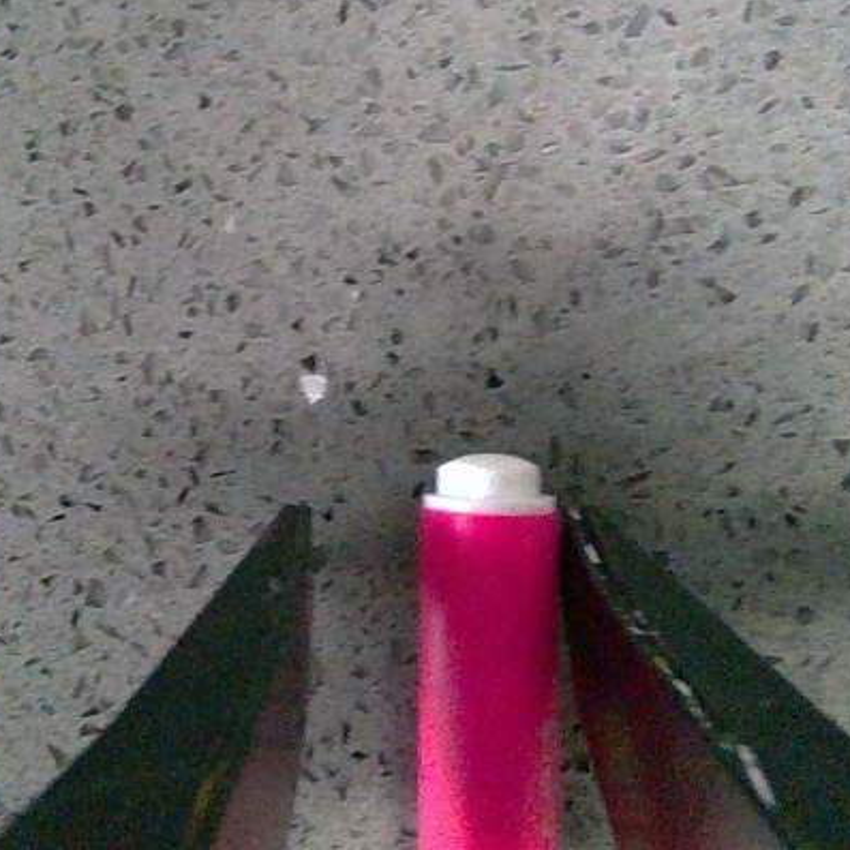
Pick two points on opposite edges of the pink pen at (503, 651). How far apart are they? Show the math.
Real span ≈ 1.4 cm
Edge pixels: (420, 651), (555, 651)
Span in pixels = 555 - 420 = 135 px
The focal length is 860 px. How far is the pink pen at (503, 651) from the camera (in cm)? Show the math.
Distance from the camera = focal length × real span / span in pixels = 860 × 1.4 / 135 = 8.9 cm
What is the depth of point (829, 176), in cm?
10.1
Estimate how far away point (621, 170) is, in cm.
10.3
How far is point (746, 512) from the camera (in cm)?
9.8
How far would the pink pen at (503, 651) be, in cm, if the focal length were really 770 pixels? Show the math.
Distance from the camera = focal length × real span / span in pixels = 770 × 1.4 / 135 = 8.0 cm
